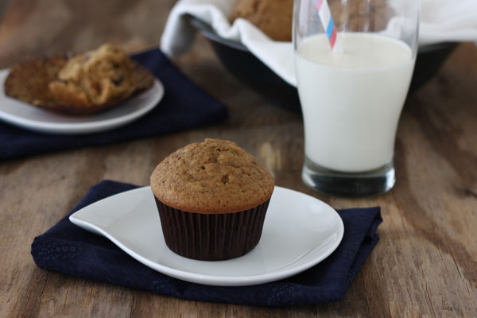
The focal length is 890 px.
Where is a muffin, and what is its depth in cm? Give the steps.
Location: (78, 80)
Endpoints: (5, 87), (153, 77)
Size in pixels = √((153 - 5)² + (87 - 77)²) = 148 px
Actual size ≈ 12.4 cm
Depth = focal length × actual size / size in pixels = 890 × 12.4 / 148 = 74.6 cm
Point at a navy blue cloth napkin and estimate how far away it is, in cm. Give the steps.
Location: (138, 276)
Endpoints: (31, 250), (358, 271)
Size in pixels = √((358 - 31)² + (271 - 250)²) = 328 px
Actual size ≈ 19.1 cm
Depth = focal length × actual size / size in pixels = 890 × 19.1 / 328 = 51.8 cm
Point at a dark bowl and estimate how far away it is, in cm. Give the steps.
Location: (283, 88)
Endpoints: (223, 64), (438, 69)
Size in pixels = √((438 - 223)² + (69 - 64)²) = 215 px
Actual size ≈ 17.3 cm
Depth = focal length × actual size / size in pixels = 890 × 17.3 / 215 = 71.6 cm
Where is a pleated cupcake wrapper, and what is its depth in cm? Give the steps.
Location: (211, 232)
Endpoints: (162, 231), (261, 231)
Size in pixels = 261 - 162 = 99 px
Actual size ≈ 5.8 cm
Depth = focal length × actual size / size in pixels = 890 × 5.8 / 99 = 52.1 cm
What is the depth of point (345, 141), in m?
0.618
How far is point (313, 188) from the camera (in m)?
0.640
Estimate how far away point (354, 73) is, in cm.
58.8
